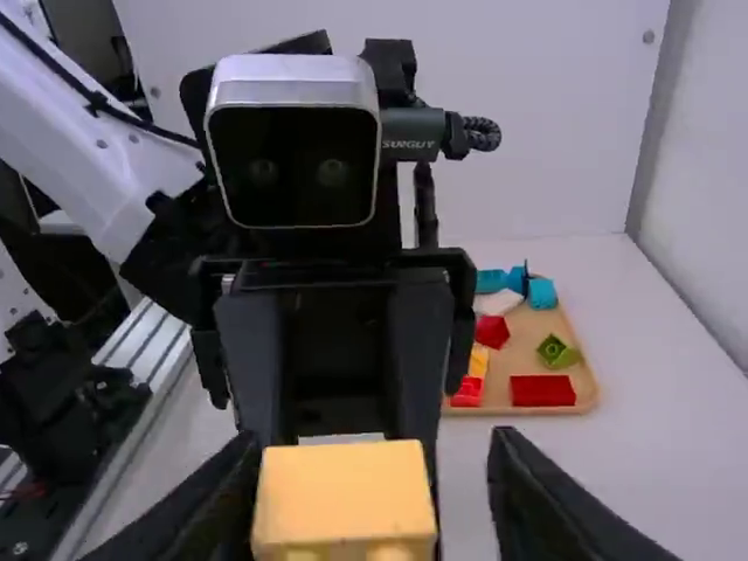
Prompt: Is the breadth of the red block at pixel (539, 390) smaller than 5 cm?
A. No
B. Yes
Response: B.

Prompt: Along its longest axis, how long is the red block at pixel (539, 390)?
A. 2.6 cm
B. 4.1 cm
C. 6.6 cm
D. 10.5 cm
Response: C.

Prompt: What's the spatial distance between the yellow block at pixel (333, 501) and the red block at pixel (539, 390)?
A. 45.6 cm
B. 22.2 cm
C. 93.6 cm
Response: A.

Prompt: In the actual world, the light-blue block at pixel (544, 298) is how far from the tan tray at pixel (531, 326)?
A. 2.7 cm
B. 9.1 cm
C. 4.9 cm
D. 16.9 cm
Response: C.

